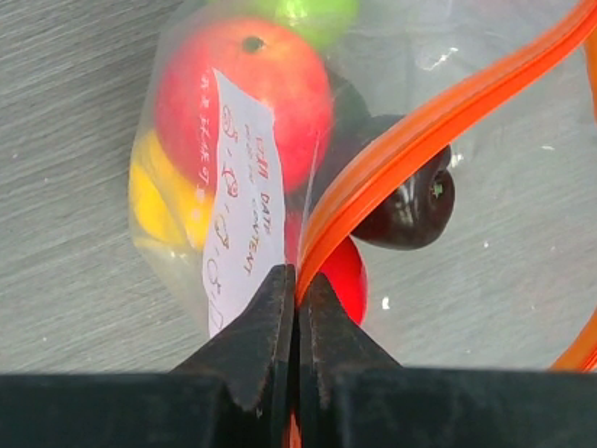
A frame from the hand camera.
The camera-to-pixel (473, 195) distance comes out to 38 centimeters.
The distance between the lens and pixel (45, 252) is 35 centimeters.
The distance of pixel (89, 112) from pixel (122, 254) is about 9 centimeters.
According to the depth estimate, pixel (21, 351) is 36 centimeters from the camera.
